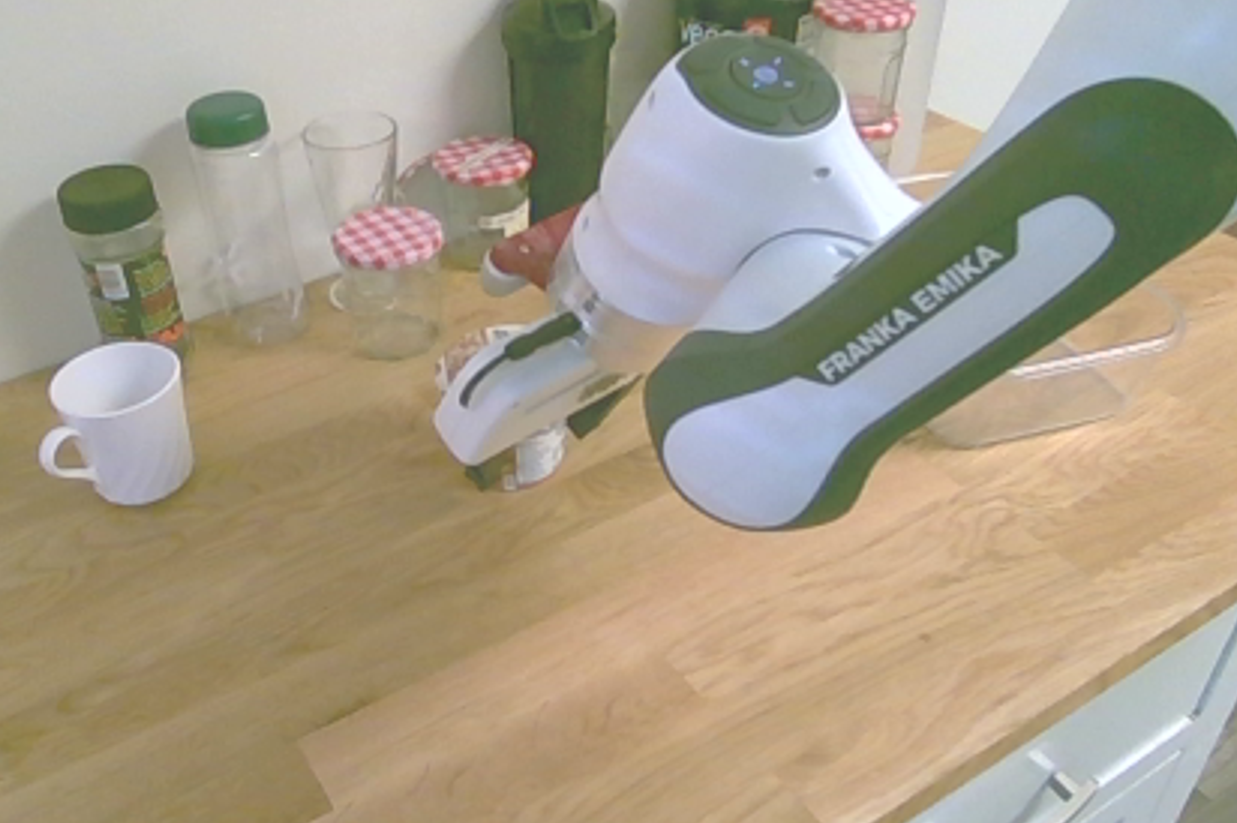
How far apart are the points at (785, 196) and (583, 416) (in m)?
0.307
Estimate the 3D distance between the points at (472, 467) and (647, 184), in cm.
27.6
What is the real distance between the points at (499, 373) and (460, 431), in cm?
5.2
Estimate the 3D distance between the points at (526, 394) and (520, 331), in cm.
3.6
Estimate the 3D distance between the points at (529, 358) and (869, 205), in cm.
18.5
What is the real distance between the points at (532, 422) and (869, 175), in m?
0.230
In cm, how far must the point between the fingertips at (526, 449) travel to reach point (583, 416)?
4.4
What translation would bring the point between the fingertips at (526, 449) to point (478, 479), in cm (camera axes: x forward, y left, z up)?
-3.4, 3.2, -1.8
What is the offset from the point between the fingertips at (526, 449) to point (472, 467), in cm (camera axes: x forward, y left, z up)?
-3.7, 3.5, -1.0
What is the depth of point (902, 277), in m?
0.398
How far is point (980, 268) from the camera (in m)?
0.382
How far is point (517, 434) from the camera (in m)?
0.657
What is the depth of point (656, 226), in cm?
53.2
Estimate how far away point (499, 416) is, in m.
0.610
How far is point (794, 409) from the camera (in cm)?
44.9
